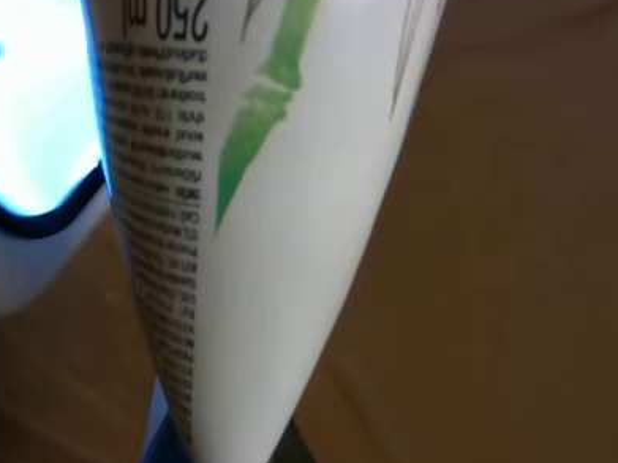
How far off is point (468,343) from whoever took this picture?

around 33.2 centimeters

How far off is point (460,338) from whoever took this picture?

around 33.1 centimeters

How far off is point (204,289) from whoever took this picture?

around 6.1 centimeters

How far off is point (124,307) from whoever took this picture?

around 22.7 centimeters

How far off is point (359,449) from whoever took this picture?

around 41.7 centimeters

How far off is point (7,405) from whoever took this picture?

around 17.8 centimeters

